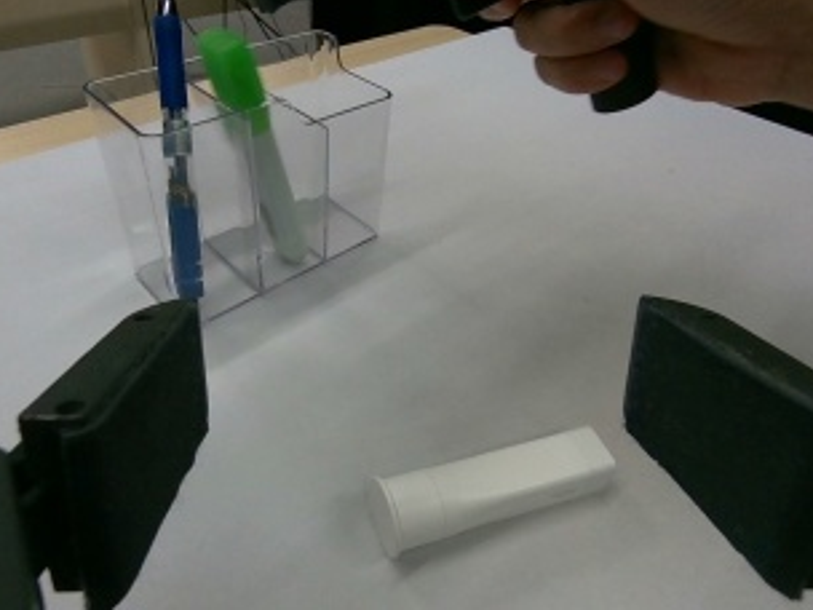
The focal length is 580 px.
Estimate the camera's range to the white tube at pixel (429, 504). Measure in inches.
The camera is 7.6 in from the white tube at pixel (429, 504).

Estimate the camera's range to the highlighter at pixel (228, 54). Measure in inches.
The camera is 8.9 in from the highlighter at pixel (228, 54).

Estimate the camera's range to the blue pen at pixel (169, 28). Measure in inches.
The camera is 9.7 in from the blue pen at pixel (169, 28).

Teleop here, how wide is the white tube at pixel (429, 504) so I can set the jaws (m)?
Around 0.022 m across.

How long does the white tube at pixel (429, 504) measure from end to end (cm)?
8.9 cm or so.

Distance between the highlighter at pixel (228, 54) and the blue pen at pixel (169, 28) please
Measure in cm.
Looks like 4.3 cm.

